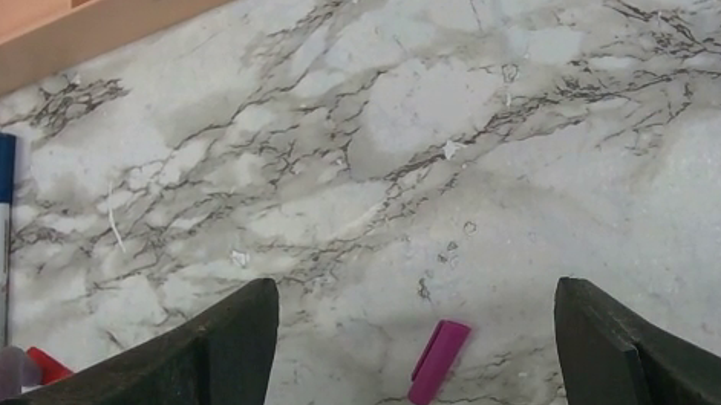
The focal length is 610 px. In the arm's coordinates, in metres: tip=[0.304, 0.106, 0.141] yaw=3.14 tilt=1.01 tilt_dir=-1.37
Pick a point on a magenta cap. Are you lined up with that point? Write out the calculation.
Magenta cap: at (449, 336)
Where the gripper would land if lowered straight down: (509, 282)
Gap right in the image ≈ -0.025 m
Gap up in the image ≈ -0.024 m
Image right, in the arm's axes = (cos(yaw), sin(yaw)) = (cos(3.14), sin(3.14)) = (-1.000, 0.002)
Image up, in the arm's axes = (-sin(yaw), cos(yaw)) = (-0.002, -1.000)
Move = gap right × image right + gap up × image up = -0.025 × (-1.000, 0.002) + (-0.024) × (-0.002, -1.000) = (0.025, 0.024) m
Goal = tip + move = (0.304, 0.106) + (0.025, 0.024) = (0.329, 0.130) m
Length of the move = √(0.025² + 0.024²) = 0.035 m
Lined up (within 0.02 m)? 0.035 ≥ 0.02, so no
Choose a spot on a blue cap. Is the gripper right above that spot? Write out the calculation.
Blue cap: at (0, 141)
Where the gripper would land if lowered straight down: (509, 282)
Gap right in the image ≈ -0.287 m
Gap up in the image ≈ 0.082 m
Image right, in the arm's axes = (cos(yaw), sin(yaw)) = (cos(3.14), sin(3.14)) = (-1.000, 0.002)
Image up, in the arm's axes = (-sin(yaw), cos(yaw)) = (-0.002, -1.000)
Move = gap right × image right + gap up × image up = -0.287 × (-1.000, 0.002) + 0.082 × (-0.002, -1.000) = (0.287, -0.083) m
Goal = tip + move = (0.304, 0.106) + (0.287, -0.083) = (0.591, 0.023) m
Length of the move = √(0.287² + (-0.083)²) = 0.299 m
Lined up (within 0.02 m)? 0.299 ≥ 0.02, so no
